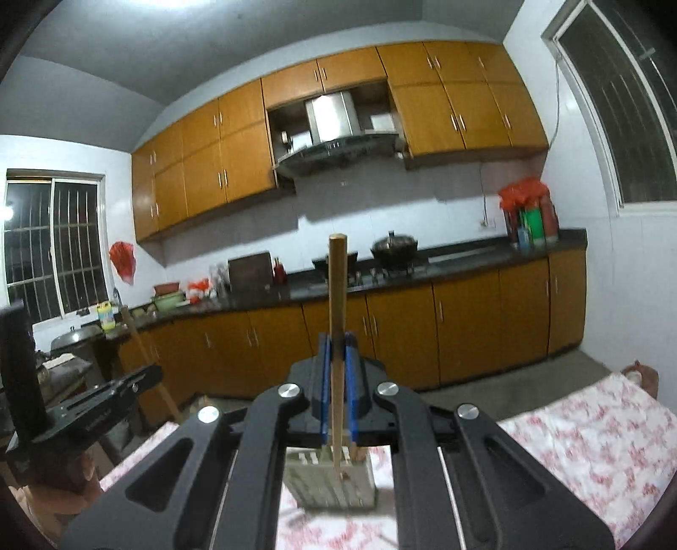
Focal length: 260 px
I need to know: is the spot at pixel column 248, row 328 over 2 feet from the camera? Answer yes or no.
yes
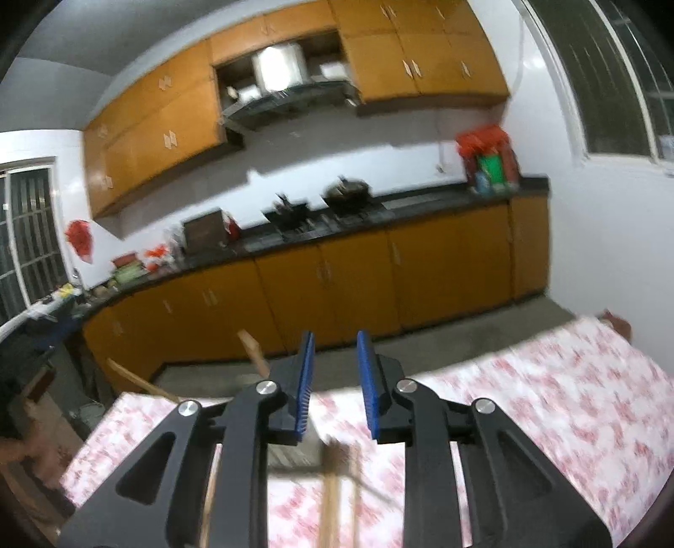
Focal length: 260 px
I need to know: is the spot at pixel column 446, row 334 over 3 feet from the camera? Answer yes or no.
yes
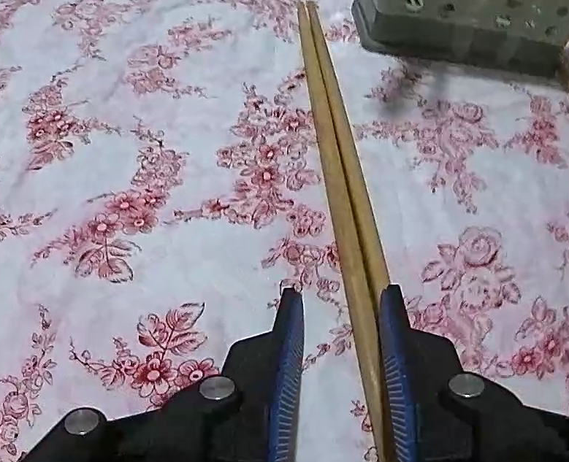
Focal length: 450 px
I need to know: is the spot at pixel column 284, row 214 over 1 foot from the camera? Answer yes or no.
no
